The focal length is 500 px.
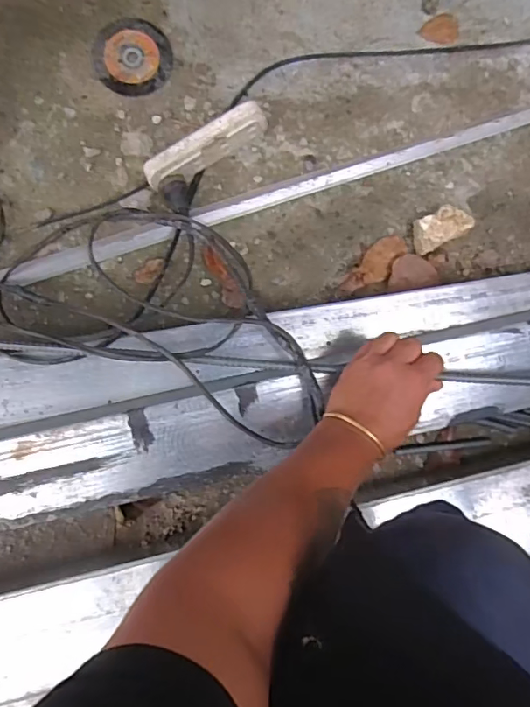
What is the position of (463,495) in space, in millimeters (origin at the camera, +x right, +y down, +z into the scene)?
(236, 168, 595)

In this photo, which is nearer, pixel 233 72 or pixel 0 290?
pixel 0 290

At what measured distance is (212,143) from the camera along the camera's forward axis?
582mm

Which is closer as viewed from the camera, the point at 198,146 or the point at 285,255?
the point at 198,146

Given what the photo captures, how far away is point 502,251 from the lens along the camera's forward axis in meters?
0.67

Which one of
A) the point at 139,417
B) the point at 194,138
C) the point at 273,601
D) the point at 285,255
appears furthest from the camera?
the point at 285,255

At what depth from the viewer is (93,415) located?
0.53 meters

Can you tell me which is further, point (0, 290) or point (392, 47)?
point (392, 47)

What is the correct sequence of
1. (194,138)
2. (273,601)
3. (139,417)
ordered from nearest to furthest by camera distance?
(273,601)
(139,417)
(194,138)

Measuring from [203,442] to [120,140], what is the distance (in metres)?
0.40

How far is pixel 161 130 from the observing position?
0.65 m

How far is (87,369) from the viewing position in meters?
0.57

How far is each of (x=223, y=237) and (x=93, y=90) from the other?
257mm

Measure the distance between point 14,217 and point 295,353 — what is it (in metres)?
0.40

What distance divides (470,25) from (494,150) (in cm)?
17.2

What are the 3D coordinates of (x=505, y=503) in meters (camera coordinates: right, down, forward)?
(0.286, 0.178, 0.595)

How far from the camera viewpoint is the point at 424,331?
1.969 ft

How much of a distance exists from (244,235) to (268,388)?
225mm

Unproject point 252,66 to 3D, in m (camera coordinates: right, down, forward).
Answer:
(-0.017, -0.383, 0.670)

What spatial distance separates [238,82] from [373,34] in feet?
0.65

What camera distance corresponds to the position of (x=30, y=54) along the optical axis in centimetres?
65.5

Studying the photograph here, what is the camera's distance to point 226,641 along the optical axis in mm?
248

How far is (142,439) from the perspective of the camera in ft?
1.74
